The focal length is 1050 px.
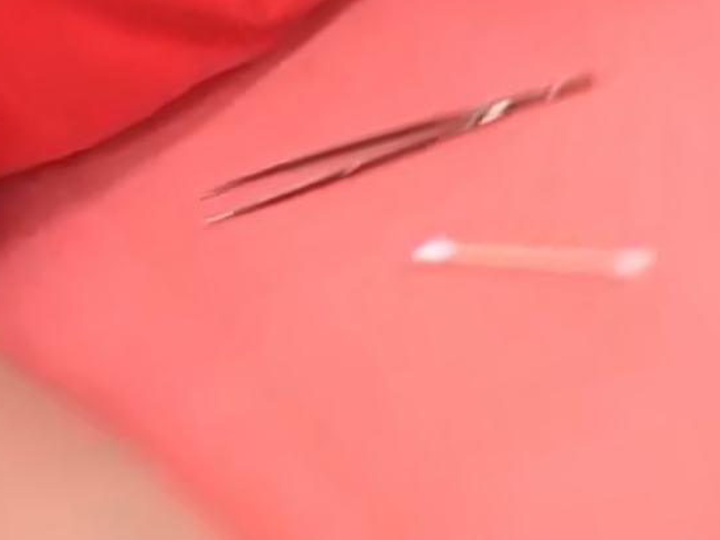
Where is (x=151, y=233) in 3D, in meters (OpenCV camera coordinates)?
(-0.067, -0.012, 0.335)

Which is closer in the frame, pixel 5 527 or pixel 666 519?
pixel 5 527

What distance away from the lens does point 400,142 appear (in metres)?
0.341

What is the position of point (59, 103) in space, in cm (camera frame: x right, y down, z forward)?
(-7.8, -4.3, 27.1)

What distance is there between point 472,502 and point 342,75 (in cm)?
14.4

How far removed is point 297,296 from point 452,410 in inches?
2.38

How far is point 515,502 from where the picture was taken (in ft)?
1.051

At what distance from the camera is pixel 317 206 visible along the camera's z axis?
33.9cm

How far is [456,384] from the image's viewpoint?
0.326 metres

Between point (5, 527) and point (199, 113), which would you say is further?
point (199, 113)

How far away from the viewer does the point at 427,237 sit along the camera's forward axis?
33.3 cm

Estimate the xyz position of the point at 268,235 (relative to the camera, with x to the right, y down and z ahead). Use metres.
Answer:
(-0.029, -0.011, 0.337)

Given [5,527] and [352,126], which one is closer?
[5,527]

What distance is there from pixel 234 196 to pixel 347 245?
0.040 meters

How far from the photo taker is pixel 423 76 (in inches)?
13.66

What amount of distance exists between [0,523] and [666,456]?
0.195 meters

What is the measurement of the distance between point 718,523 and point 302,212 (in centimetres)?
16.0

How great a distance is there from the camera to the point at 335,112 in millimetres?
346

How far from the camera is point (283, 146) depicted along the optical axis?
34.4cm

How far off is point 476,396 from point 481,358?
0.012 meters

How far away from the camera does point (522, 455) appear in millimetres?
323
